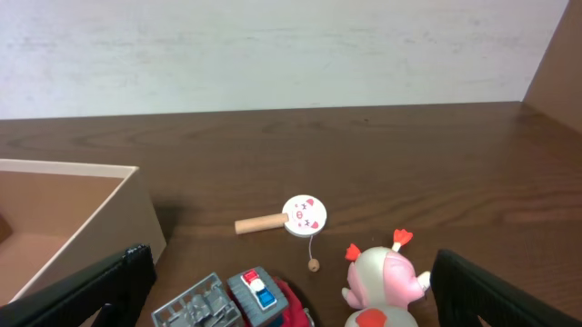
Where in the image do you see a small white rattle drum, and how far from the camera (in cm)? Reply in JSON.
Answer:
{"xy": [293, 218], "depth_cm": 32.7}

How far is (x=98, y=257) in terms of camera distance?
218 mm

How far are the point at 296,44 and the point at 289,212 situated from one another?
1.145ft

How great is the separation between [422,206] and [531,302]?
320 millimetres

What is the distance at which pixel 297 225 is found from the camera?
0.322 meters

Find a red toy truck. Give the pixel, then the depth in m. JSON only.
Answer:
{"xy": [245, 300], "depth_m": 0.189}

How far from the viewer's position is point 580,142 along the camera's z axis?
1.597 feet

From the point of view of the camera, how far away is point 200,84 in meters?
0.579

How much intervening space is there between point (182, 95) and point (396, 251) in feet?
1.635

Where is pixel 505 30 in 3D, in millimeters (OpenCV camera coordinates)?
(410, -250, 553)

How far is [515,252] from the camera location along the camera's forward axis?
0.300 meters

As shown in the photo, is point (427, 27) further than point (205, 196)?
Yes

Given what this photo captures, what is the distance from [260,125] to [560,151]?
495 millimetres

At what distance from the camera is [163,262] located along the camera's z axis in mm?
297

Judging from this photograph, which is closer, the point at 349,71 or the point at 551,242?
the point at 551,242

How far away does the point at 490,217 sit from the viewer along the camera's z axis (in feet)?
1.126

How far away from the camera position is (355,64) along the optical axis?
575 mm

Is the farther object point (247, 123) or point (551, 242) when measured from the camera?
point (247, 123)

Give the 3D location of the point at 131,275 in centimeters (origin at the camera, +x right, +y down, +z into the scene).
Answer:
(-4.7, 3.4, 8.7)
